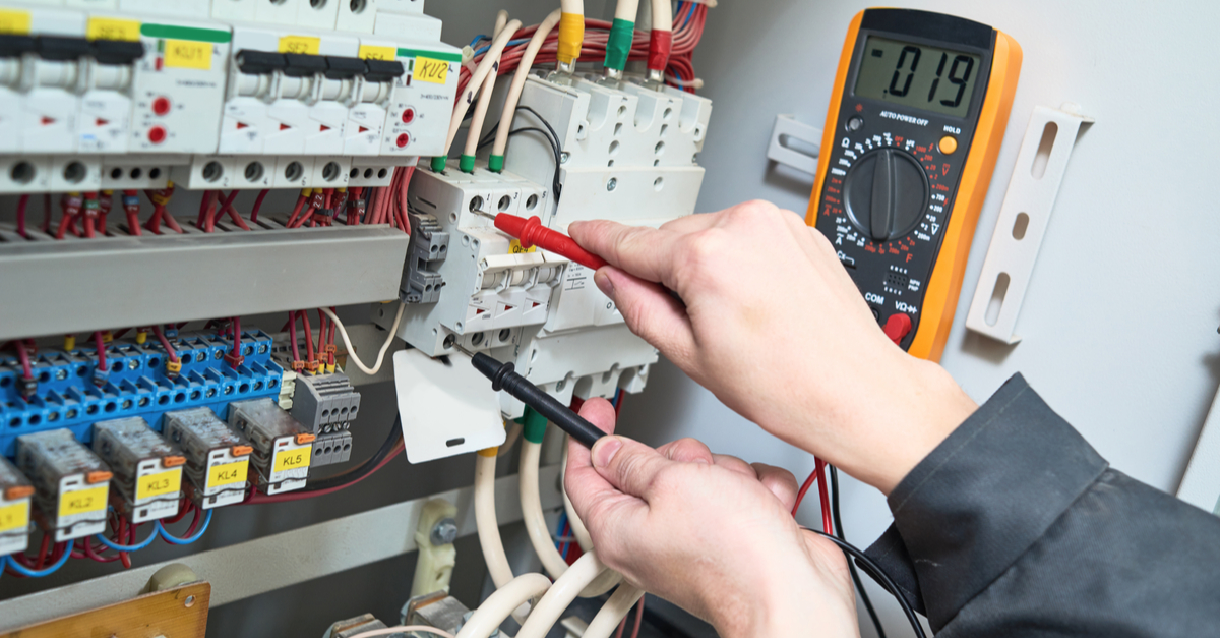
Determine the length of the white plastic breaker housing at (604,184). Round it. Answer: 18 cm
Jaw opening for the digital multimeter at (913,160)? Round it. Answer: 10 cm
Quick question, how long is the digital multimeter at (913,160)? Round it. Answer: 18 cm
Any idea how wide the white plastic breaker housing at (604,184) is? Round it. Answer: 10 cm
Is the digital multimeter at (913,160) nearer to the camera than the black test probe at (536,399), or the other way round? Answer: the black test probe
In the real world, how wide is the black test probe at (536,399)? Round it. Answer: 1 cm
